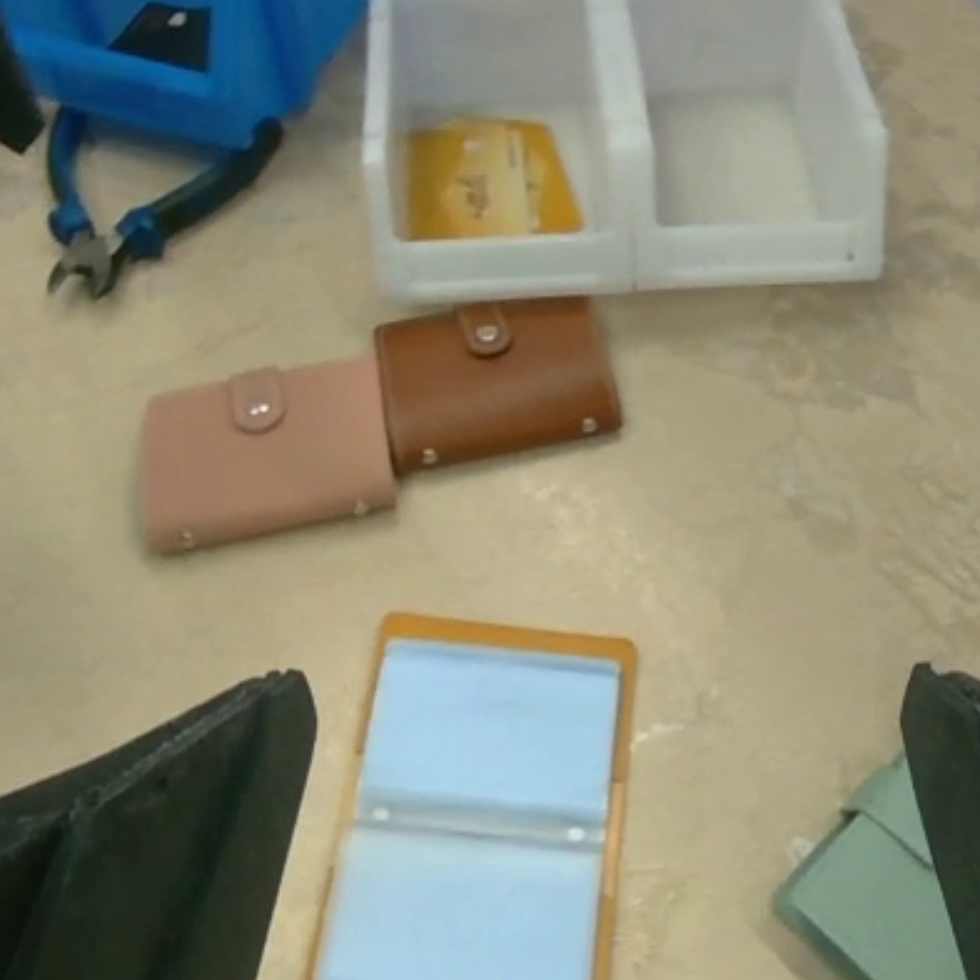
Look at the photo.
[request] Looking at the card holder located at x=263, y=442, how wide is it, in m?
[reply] Around 0.105 m
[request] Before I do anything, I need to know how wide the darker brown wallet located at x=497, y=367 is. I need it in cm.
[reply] Around 10.3 cm
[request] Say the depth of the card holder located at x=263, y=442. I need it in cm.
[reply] Around 47.1 cm
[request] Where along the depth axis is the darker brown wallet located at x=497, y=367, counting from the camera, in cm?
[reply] Around 50.2 cm
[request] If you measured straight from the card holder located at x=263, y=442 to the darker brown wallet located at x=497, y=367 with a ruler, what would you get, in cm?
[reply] Around 10.9 cm
